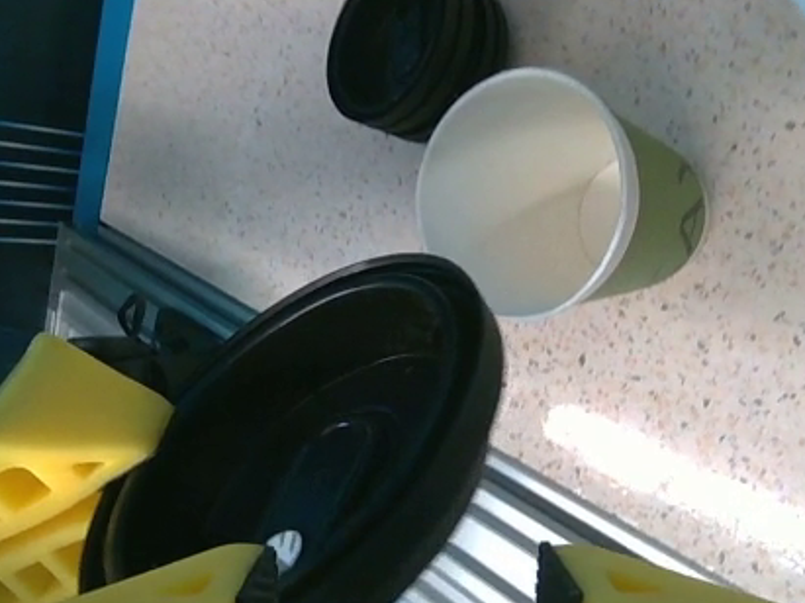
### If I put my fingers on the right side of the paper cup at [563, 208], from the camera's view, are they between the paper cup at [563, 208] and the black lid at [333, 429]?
No

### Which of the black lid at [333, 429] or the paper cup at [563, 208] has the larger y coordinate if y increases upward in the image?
The paper cup

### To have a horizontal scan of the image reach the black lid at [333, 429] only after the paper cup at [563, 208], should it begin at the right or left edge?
Right

